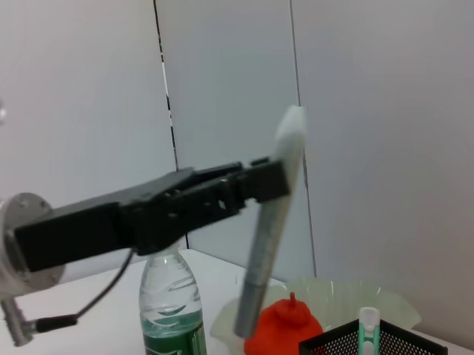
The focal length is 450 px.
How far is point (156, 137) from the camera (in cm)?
95.9
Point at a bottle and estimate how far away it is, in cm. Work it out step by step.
Location: (170, 299)
Opposite edges: (139, 306), (200, 299)
Size in the image = sqrt((200 - 139)^2 + (306 - 299)^2) = 61 px
Physical size: about 5.8 cm
Depth = focal length * physical size / size in the image = 450 * 5.8 / 61 = 42.8 cm
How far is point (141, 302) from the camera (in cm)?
42.8
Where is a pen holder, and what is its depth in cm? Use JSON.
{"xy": [339, 340], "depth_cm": 34.2}
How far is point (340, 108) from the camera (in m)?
0.58
